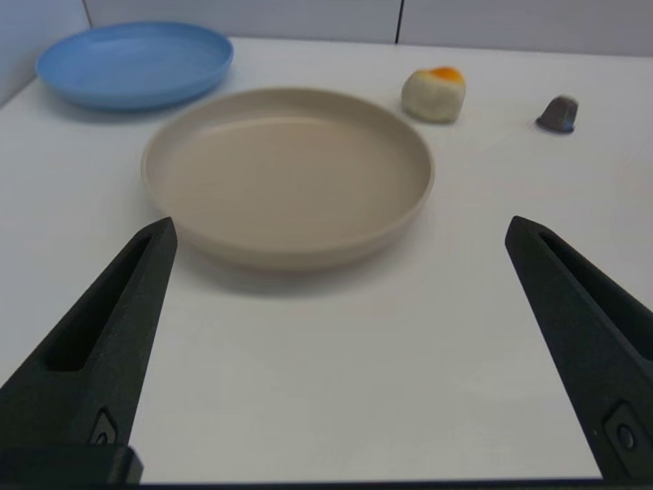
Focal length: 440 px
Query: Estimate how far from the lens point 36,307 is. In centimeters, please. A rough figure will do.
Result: Estimated at 25cm.
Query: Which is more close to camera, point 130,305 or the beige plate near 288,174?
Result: Point 130,305 is closest.
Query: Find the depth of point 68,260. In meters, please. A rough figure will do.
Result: 0.28m from the camera.
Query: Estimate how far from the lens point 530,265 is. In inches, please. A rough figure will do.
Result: I'd estimate 4in.
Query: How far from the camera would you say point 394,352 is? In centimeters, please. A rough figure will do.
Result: 24cm or so.
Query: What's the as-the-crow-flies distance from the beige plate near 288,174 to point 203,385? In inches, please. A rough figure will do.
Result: roughly 7in
